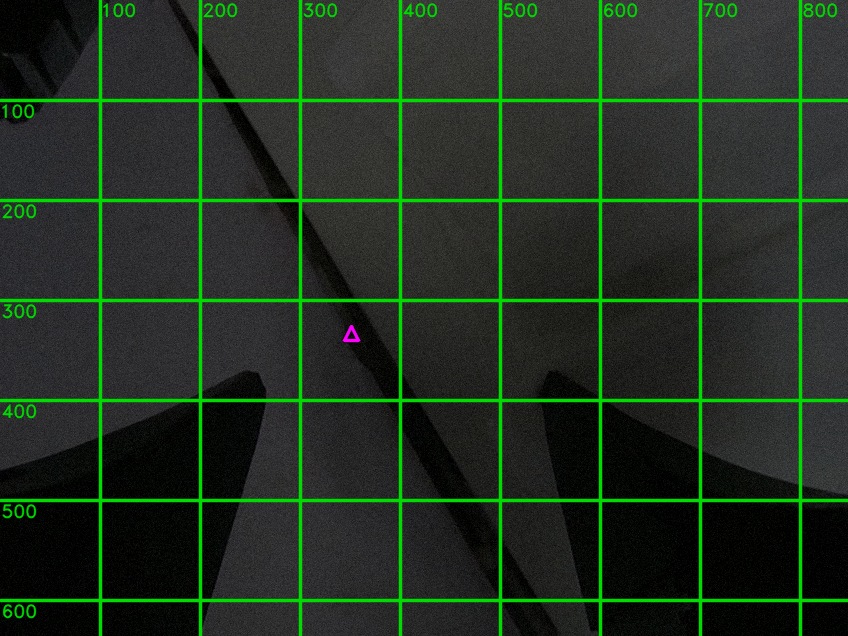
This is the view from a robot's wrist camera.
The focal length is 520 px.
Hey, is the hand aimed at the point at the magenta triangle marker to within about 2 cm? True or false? False.
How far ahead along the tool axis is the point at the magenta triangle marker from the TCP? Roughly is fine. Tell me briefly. The point at the magenta triangle marker is 4 cm ahead.
